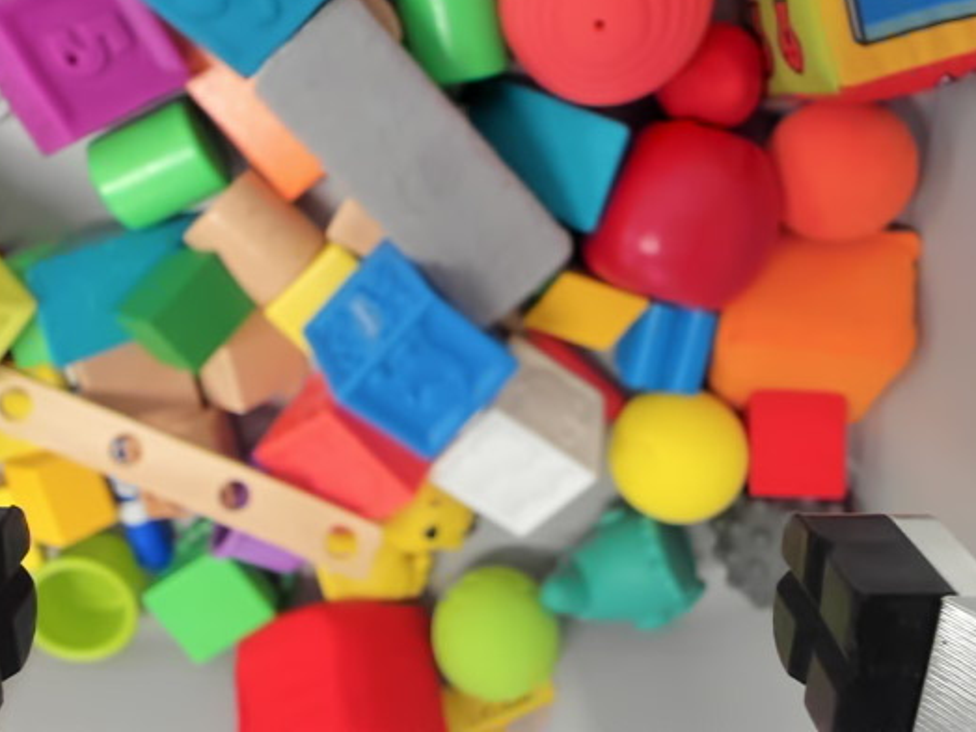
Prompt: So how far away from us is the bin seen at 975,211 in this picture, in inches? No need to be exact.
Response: Estimated at 14 inches.

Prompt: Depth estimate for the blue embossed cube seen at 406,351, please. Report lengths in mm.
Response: Around 340 millimetres.

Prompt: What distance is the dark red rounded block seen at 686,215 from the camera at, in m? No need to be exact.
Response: That's 0.36 metres.

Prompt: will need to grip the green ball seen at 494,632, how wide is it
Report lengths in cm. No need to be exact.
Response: Close to 6 centimetres.

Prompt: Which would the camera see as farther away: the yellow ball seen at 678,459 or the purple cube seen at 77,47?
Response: The yellow ball lies farther out.

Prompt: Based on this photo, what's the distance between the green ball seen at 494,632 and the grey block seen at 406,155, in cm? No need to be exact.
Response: Approximately 23 centimetres.

